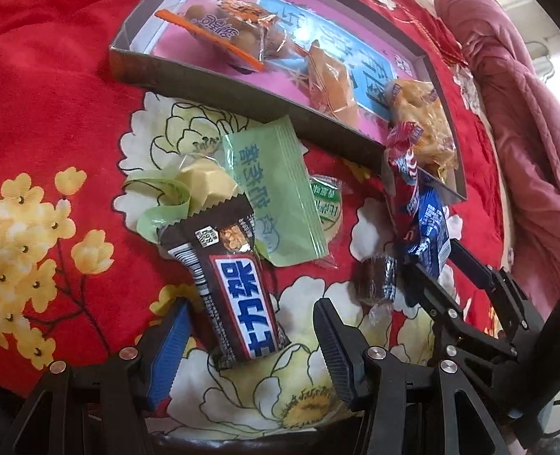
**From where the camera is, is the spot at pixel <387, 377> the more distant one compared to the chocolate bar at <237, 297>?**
No

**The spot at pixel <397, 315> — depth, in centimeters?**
It's about 17.4 cm away.

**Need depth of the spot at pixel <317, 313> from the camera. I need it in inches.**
The camera is 4.4 in from the spot at pixel <317, 313>.

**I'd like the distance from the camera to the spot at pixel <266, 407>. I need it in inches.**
4.6 in, roughly.

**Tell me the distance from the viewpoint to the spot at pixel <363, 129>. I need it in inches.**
Depth: 7.3 in.

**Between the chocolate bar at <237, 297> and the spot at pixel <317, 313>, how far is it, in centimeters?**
My estimate is 3.7 cm.

